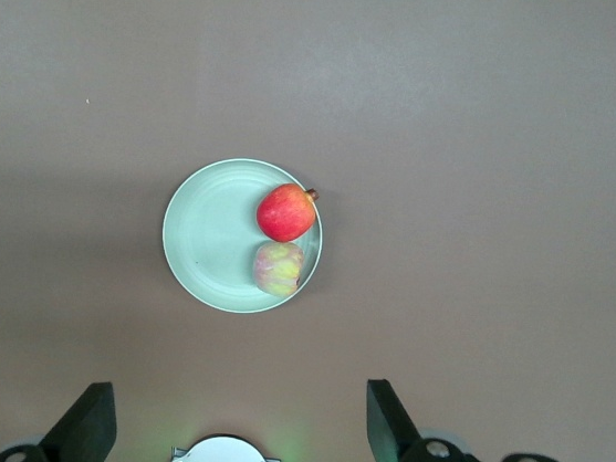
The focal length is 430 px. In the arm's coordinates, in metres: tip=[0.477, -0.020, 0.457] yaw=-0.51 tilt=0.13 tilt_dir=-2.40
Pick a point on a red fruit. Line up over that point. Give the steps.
Red fruit: at (286, 210)
Where the gripper would land: (270, 208)
Gap right in the image: about 0.021 m
Gap up in the image: about -0.002 m
Image right, in the arm's axes = (cos(yaw), sin(yaw)) = (cos(-0.51), sin(-0.51)) = (0.873, -0.488)
Image up, in the arm's axes = (-sin(yaw), cos(yaw)) = (0.488, 0.873)
Move = gap right * image right + gap up * image up = 0.021 * (0.873, -0.488) + (-0.002) * (0.488, 0.873) = (0.017, -0.012) m
Target = tip + move = (0.477, -0.020) + (0.017, -0.012) = (0.494, -0.032) m
Distance to move = sqrt(0.017^2 + (-0.012)^2) = 0.021 m
Lined up to begin with (within 0.02 m)? 0.021 >= 0.02, so no
